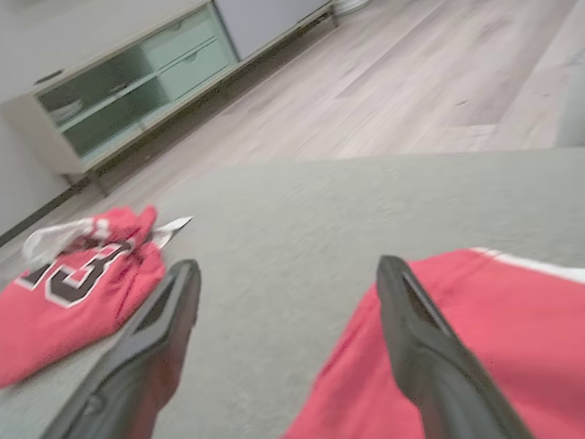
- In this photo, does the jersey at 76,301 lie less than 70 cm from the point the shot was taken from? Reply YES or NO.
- YES
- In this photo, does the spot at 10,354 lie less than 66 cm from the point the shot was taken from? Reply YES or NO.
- YES
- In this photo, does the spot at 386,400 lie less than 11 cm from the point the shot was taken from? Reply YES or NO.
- NO
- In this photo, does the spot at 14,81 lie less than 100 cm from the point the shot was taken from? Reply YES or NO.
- NO
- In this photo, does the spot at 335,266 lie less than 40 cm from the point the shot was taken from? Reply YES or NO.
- YES
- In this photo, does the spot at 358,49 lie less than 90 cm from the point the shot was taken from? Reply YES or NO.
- NO
